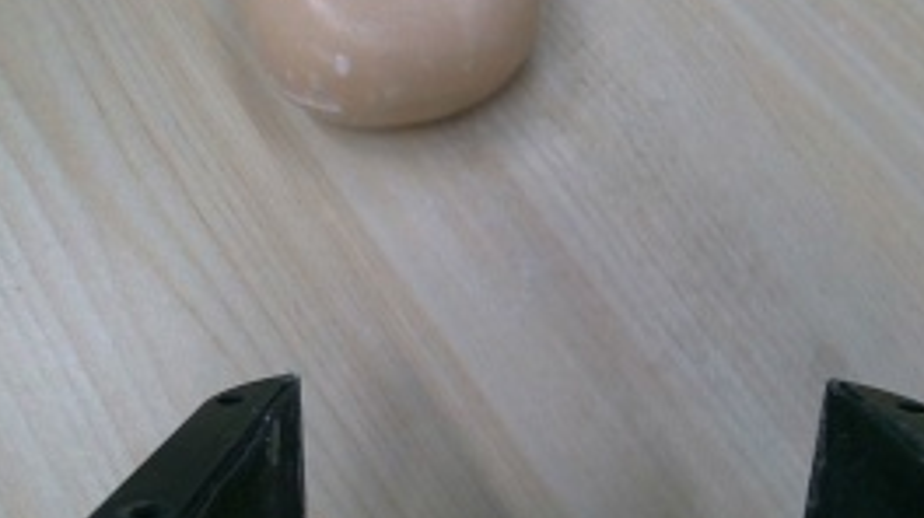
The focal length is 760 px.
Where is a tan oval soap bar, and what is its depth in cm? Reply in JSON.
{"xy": [393, 29], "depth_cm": 12.0}
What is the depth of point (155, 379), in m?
0.135
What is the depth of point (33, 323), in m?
0.137
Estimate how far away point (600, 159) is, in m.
0.141
